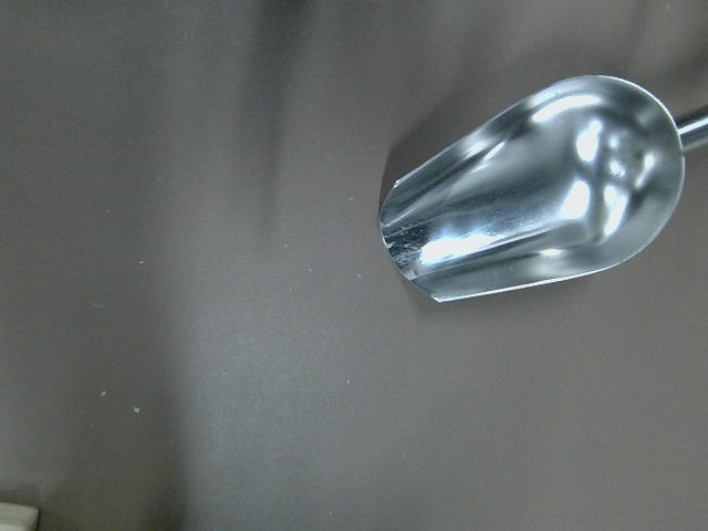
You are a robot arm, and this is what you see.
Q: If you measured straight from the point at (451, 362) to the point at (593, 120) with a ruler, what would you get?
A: approx. 0.151 m
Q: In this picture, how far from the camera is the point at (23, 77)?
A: approx. 0.240 m
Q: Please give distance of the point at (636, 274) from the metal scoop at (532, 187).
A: approx. 0.104 m
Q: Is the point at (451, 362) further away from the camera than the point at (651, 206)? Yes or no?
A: yes
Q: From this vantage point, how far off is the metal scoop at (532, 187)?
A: approx. 0.260 m
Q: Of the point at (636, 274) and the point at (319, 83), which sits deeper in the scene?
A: the point at (636, 274)
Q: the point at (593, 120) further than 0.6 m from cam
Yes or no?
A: no
